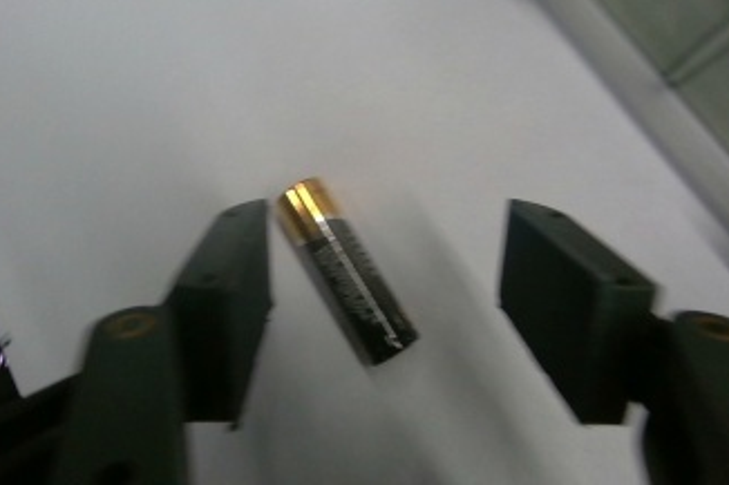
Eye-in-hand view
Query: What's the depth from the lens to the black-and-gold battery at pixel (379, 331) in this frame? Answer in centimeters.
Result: about 11.9 centimeters
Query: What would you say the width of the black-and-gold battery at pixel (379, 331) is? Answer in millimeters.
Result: about 15 millimeters
